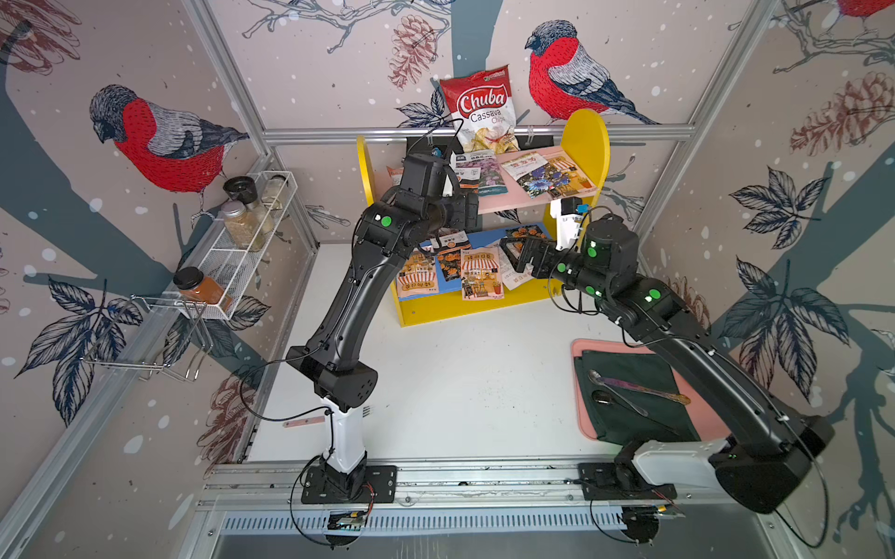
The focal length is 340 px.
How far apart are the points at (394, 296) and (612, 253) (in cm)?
58.1
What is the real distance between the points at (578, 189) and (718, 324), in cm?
54.9
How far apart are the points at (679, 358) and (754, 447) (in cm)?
12.1
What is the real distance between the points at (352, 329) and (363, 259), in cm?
9.7
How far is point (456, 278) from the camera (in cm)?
94.5
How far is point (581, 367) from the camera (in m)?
0.909
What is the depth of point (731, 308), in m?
0.853
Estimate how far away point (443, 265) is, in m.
0.973
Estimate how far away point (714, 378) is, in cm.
42.5
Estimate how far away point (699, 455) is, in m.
0.507
